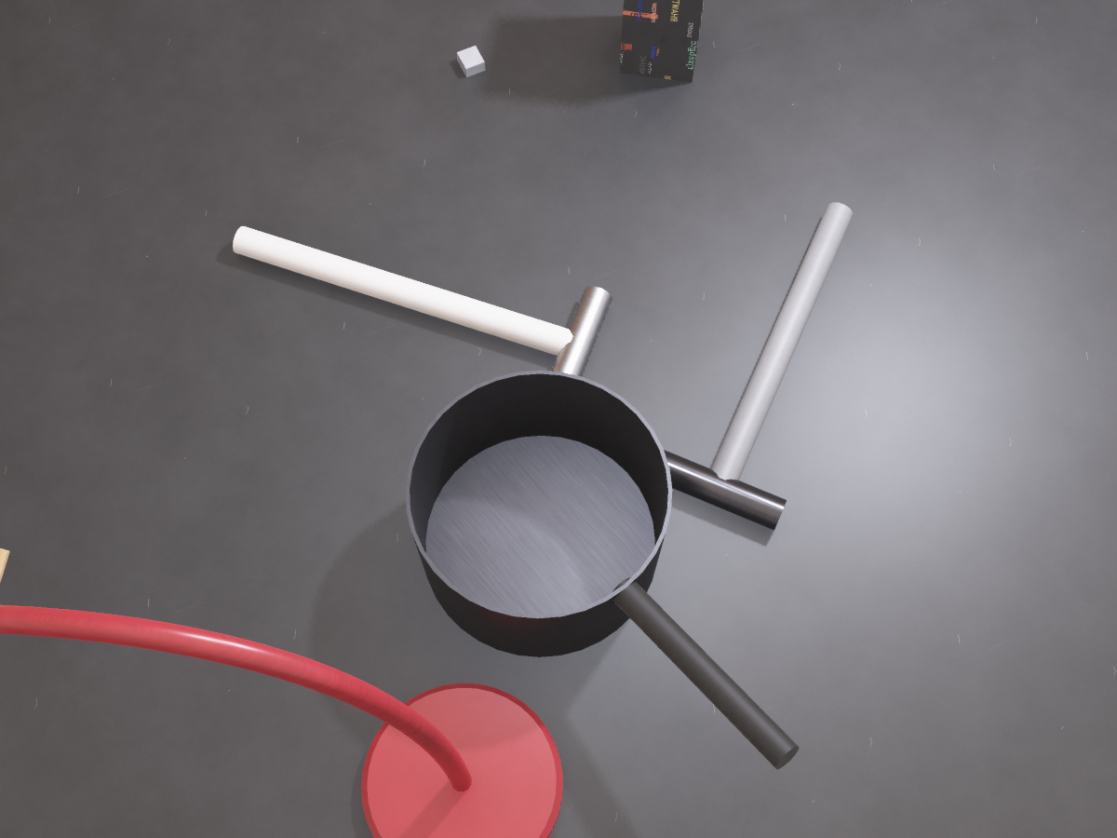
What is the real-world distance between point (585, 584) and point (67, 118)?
0.671m

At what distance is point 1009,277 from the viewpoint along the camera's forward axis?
4.201ft

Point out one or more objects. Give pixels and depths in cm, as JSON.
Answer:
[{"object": "pot", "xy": [557, 528], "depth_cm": 117.5}]

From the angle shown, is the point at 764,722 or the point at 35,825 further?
the point at 35,825

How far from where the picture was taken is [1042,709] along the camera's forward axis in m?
1.117

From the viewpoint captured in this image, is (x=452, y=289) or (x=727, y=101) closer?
(x=452, y=289)

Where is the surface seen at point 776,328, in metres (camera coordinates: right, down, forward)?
(0.189, -0.078, 1.234)

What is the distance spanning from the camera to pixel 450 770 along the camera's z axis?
1.001m

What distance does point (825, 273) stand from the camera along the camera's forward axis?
1.259 meters

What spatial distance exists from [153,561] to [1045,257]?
824 mm

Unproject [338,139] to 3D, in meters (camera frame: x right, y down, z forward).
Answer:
(-0.207, -0.263, 1.343)

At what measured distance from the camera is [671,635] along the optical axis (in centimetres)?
101.4

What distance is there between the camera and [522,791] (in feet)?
3.517

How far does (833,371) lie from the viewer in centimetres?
124.1

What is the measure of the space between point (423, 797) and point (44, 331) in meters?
0.537

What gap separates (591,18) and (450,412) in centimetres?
50.3

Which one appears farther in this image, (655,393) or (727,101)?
(727,101)

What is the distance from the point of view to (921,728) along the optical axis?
1110 millimetres
